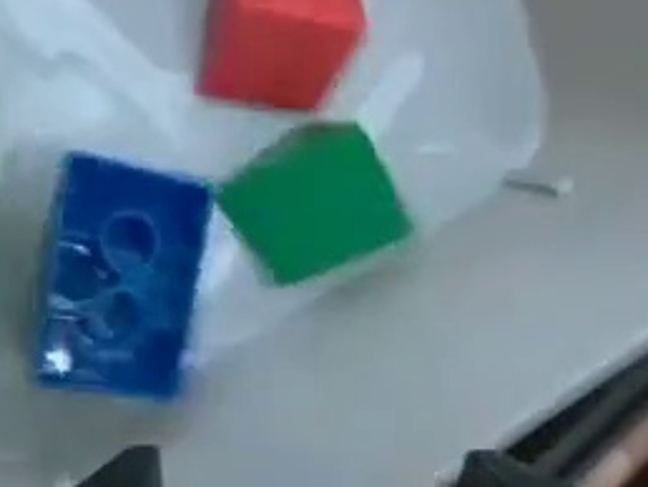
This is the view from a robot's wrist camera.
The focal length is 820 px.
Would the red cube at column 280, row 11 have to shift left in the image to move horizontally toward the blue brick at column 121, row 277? yes
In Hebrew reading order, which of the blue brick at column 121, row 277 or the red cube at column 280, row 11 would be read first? the red cube
